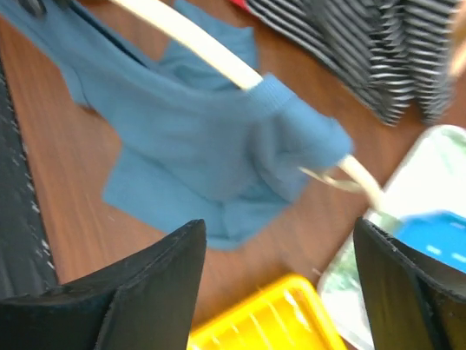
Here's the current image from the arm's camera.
fingers to the yellow bin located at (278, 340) forward along the gripper's pointing direction (meters) ... 0.036
side shift to align with the yellow bin (meters; count right as positive) ... -0.003
